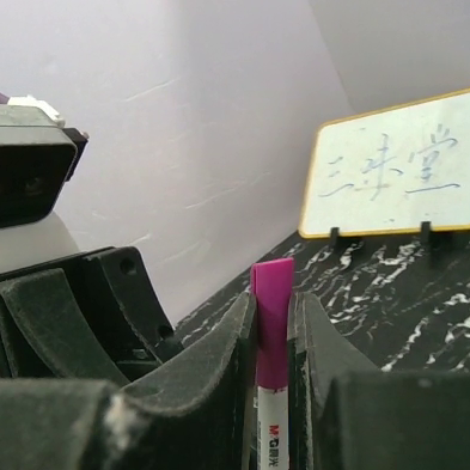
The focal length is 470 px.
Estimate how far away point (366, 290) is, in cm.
62.3
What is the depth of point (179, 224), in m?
0.77
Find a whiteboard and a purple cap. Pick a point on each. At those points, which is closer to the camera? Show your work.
Whiteboard: pixel (395, 169), depth ~ 69.3 cm
Purple cap: pixel (270, 276), depth ~ 14.2 cm
Depths: 14.2 < 69.3
Answer: purple cap
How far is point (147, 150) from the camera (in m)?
0.72
